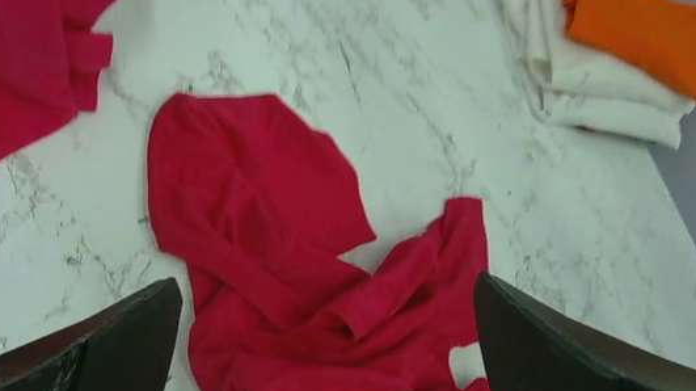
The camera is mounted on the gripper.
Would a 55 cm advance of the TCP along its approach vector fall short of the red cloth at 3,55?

No.

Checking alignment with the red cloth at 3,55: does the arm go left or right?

left

